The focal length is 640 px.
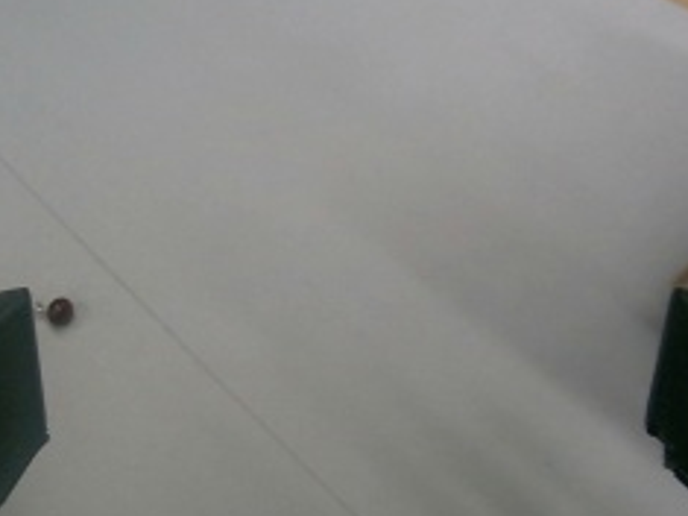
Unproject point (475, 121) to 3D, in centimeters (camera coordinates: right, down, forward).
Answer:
(6.0, -6.2, 30.1)

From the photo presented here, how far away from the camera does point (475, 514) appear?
0.217 metres

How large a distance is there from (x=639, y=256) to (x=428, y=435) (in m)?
0.117

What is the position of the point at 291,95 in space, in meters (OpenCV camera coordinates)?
(-0.026, -0.077, 0.305)

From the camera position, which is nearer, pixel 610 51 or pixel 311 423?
pixel 311 423

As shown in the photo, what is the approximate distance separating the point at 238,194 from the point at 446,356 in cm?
11.1

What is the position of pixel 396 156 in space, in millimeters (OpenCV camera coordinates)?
(23, -45, 289)

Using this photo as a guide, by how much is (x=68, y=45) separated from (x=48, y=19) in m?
0.024

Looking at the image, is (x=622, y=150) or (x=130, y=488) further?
(x=622, y=150)

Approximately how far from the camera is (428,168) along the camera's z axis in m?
0.287

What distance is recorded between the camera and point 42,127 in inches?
11.39

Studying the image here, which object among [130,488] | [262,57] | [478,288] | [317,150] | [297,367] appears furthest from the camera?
[262,57]

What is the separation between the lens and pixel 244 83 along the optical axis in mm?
307

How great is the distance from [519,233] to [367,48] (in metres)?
0.122

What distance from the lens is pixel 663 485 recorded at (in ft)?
0.740

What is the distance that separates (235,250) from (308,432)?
0.266ft

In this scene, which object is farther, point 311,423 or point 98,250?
point 98,250

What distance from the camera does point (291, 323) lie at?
0.247 meters

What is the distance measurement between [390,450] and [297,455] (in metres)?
0.033

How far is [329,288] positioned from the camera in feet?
0.839

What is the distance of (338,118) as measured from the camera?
0.298 metres

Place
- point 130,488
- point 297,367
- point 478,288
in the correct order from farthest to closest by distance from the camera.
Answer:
1. point 478,288
2. point 297,367
3. point 130,488

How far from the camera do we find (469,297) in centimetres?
25.7
